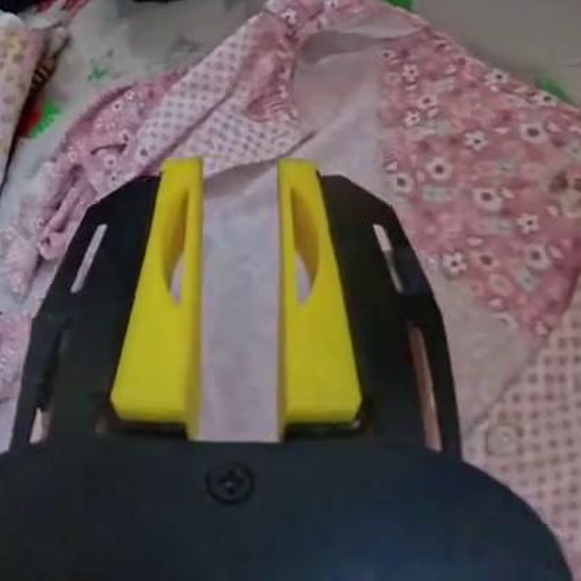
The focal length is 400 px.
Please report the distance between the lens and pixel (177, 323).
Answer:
roughly 75 mm
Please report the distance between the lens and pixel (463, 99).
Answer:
roughly 184 mm
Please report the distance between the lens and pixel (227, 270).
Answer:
roughly 230 mm
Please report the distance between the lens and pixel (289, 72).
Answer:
roughly 222 mm
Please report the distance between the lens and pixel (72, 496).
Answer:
roughly 48 mm
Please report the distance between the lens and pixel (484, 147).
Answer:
roughly 180 mm
